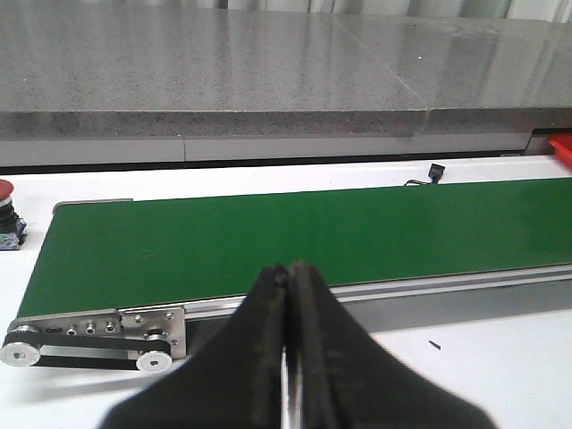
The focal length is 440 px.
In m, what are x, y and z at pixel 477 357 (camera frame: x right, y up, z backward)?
(0.188, -0.159, -0.438)

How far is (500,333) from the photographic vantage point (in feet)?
1.525

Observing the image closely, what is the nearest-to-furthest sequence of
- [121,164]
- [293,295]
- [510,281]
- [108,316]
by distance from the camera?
1. [293,295]
2. [108,316]
3. [510,281]
4. [121,164]

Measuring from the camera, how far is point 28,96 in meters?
0.614

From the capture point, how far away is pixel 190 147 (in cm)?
66.6

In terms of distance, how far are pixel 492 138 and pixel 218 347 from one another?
781mm

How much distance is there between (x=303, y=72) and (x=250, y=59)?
0.355ft

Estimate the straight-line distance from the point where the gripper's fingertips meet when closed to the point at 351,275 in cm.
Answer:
30.7

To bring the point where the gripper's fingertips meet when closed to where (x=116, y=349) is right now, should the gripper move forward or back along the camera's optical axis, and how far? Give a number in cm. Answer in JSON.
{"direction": "forward", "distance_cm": 23.5}

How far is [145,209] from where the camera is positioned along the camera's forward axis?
0.469m

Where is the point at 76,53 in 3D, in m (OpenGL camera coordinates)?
(-0.364, 0.247, -0.769)

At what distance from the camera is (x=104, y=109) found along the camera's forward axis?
0.601 meters

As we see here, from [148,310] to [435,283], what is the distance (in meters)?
0.263

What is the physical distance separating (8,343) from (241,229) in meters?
0.217

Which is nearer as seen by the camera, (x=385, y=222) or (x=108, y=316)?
(x=108, y=316)

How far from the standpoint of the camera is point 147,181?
2.087 ft

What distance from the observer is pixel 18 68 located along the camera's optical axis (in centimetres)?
69.1

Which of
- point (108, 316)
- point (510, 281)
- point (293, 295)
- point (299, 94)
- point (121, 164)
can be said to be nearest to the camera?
point (293, 295)

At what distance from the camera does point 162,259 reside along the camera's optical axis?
411mm

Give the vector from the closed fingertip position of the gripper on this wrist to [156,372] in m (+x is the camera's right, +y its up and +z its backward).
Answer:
(-0.109, -0.115, -0.256)

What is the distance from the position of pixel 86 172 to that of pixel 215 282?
1.154 feet

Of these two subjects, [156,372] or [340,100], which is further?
[340,100]

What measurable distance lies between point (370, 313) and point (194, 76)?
0.478m

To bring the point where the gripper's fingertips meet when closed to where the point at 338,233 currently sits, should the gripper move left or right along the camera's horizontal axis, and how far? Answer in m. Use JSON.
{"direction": "right", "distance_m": 0.055}

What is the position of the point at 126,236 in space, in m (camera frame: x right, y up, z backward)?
(-0.157, -0.039, -0.433)

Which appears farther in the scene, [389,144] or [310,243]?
[389,144]

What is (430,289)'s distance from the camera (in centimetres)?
42.8
